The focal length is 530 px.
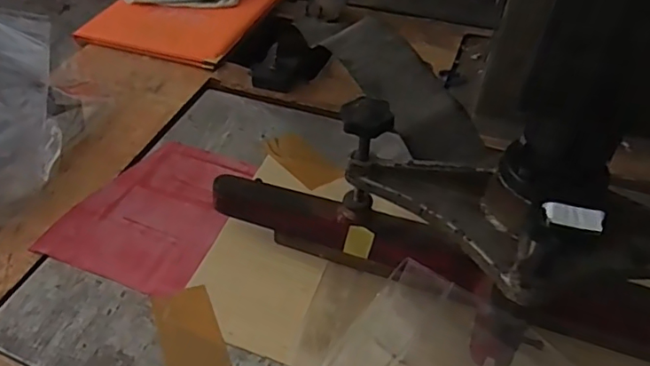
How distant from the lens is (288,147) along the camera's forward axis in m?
0.600

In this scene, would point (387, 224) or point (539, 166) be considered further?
point (387, 224)

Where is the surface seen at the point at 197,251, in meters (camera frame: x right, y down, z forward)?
(-0.119, 0.064, 0.477)

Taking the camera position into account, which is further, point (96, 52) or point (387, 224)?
point (96, 52)

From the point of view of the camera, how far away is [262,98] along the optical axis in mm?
678

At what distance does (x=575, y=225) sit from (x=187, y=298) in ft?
0.979

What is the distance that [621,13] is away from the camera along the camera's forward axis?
26.3 centimetres

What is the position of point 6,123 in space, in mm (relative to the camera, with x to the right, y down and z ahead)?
(-330, -62, 510)

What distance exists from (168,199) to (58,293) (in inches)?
5.56

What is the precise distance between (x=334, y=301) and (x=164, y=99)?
1.190 ft

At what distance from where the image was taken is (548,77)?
0.962 feet

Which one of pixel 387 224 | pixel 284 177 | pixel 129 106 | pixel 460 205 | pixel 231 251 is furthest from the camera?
pixel 129 106

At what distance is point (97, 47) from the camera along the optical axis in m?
0.749

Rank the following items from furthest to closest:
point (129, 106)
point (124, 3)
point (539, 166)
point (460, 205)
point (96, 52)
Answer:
1. point (124, 3)
2. point (96, 52)
3. point (129, 106)
4. point (460, 205)
5. point (539, 166)

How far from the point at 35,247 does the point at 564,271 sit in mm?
438

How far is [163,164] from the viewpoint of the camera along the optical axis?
564 millimetres

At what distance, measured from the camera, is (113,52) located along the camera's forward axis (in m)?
0.737

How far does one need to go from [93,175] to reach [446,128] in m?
0.362

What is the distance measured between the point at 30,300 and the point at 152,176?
178mm

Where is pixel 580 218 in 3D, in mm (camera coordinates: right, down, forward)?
(127, 18, 286)

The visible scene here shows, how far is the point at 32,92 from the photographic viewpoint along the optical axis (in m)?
0.542

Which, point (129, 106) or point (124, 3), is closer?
point (129, 106)

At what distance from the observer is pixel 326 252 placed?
476 millimetres
